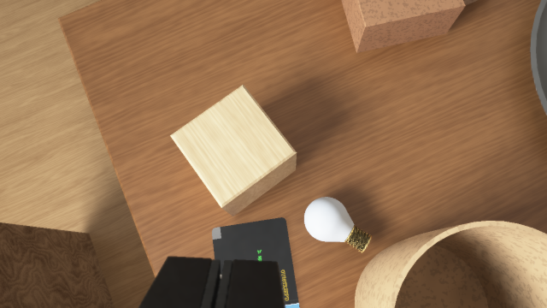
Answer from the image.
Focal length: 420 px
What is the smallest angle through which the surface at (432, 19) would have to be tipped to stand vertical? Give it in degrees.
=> 0 degrees
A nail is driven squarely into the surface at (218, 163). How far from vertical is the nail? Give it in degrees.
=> 0 degrees
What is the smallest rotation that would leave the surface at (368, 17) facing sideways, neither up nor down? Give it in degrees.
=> 89 degrees
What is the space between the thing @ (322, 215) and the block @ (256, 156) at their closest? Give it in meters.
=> 0.027 m
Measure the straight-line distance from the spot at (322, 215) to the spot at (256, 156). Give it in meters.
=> 0.059 m
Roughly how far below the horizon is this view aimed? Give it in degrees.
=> 76 degrees
